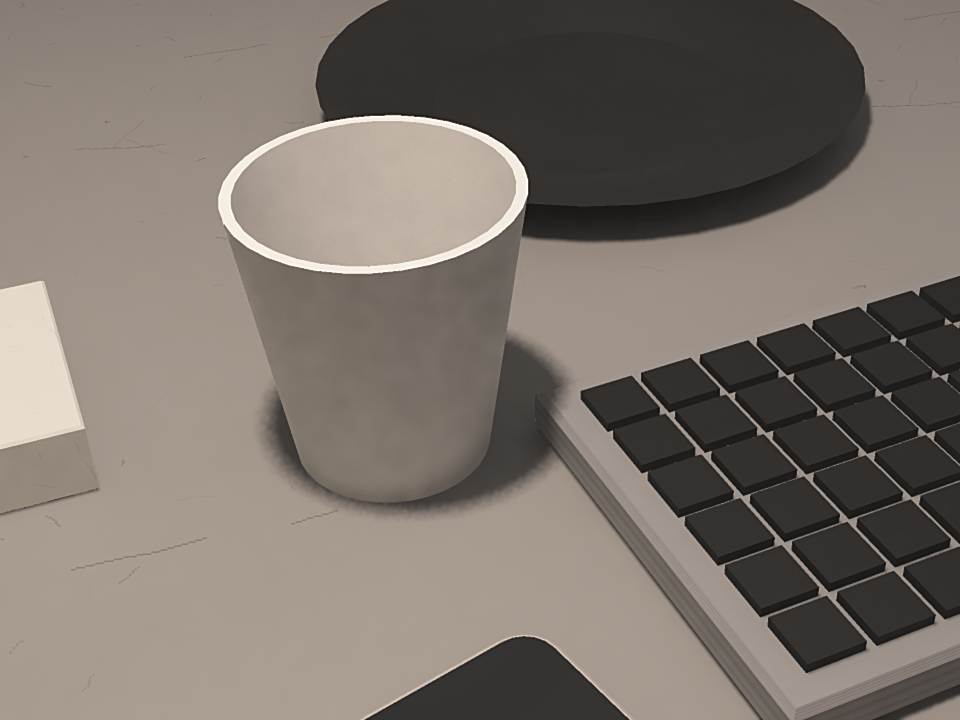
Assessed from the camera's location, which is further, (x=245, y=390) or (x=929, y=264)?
(x=929, y=264)

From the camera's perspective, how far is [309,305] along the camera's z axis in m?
0.37

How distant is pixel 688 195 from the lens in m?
0.51

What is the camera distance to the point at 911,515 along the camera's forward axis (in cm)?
38.2

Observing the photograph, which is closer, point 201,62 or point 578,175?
point 578,175

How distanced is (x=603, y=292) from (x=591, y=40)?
0.18 metres

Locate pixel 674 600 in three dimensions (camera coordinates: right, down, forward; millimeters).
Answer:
(48, 59, 380)

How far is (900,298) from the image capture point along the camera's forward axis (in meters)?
0.46

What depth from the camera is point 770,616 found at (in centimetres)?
35.6

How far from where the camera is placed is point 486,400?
0.41m

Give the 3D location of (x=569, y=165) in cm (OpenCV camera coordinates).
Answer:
(3.2, -7.0, 55.3)

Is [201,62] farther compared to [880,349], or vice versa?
[201,62]

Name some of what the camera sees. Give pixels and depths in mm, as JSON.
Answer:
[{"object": "cup", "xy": [381, 333], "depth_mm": 372}]

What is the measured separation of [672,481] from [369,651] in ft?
0.29

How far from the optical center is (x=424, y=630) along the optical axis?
379 mm

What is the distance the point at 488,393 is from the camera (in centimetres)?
41.0

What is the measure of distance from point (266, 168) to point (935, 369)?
0.19 m
